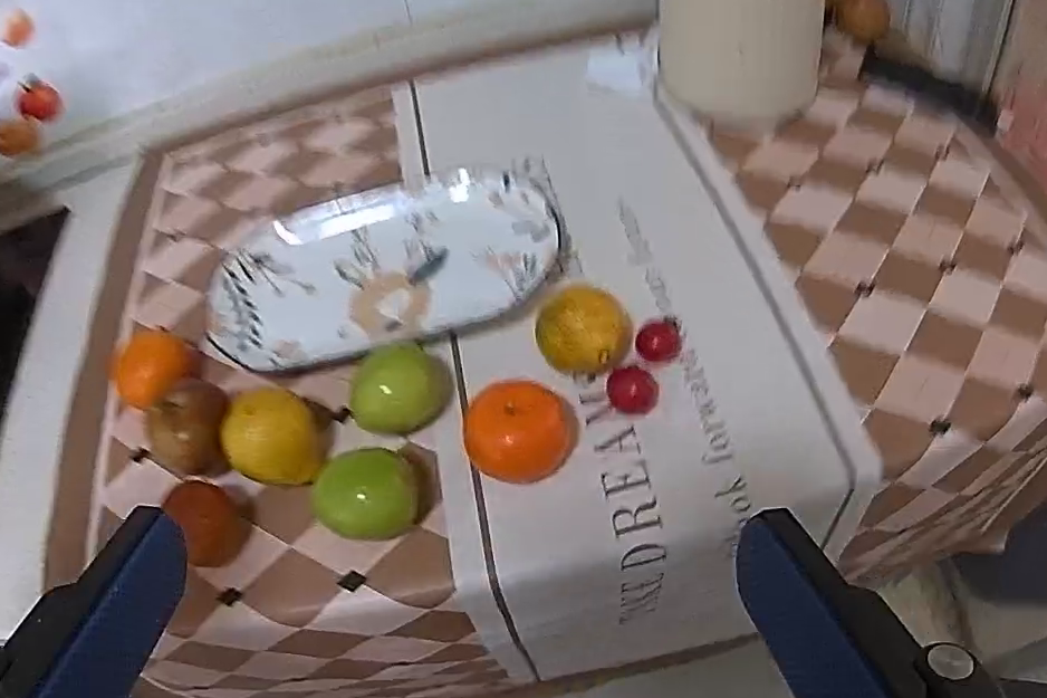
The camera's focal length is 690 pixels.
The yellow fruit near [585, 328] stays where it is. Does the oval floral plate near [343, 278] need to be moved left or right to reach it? right
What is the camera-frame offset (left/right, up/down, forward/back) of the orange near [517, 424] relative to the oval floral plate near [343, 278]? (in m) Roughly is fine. right by 0.12 m; down by 0.09 m; back by 0.15 m
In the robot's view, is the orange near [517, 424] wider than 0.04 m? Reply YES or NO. YES
